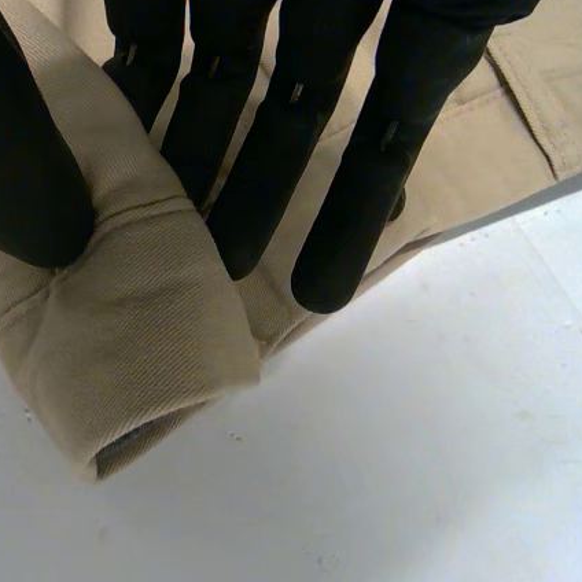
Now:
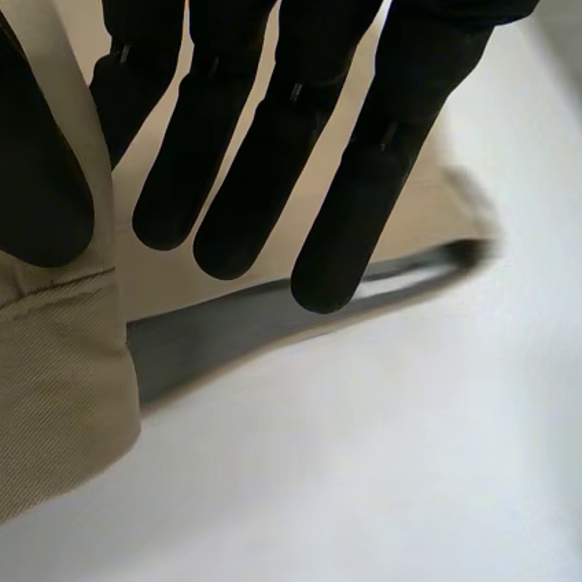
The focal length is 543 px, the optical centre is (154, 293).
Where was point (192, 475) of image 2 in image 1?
[413, 347]
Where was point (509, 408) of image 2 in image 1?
out of view
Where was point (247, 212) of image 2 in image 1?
moved
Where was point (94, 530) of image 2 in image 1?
[311, 414]
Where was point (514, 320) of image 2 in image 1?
out of view
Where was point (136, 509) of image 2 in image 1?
[355, 389]
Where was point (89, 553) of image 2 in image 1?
[311, 441]
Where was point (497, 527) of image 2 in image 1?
out of view
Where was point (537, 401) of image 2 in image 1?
out of view
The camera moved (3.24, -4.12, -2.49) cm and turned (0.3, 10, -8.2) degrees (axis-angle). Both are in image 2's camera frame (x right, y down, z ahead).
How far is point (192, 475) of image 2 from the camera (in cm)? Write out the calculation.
Same point in image 1: (413, 347)
Lens distortion: small
With the camera's turn undone = (413, 347) rotated by (-0.3, -10, 8.2) degrees = (295, 374)
Parallax in x = 295 - 192 = 103 px
Pixels from centre = 295 - 154 = 141 px
Depth = (focal length * move right - pixels from centre * move ahead) / parallax = (543 * 3.24 - 141 * (-2.49)) / 103 = (1759.32 - (-351.09)) / 103 = 2110.41 / 103 = 20.5 cm
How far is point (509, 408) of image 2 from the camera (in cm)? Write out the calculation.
Same point in image 1: out of view, so can't triangulate
Estimated depth ~ 30.1 cm
